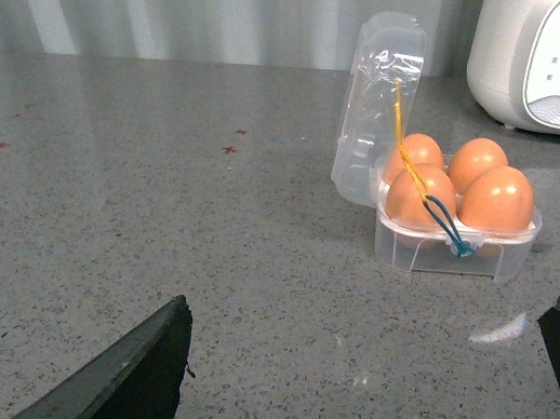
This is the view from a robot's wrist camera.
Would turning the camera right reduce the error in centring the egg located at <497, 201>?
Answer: yes
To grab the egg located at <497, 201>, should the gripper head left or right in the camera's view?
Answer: right
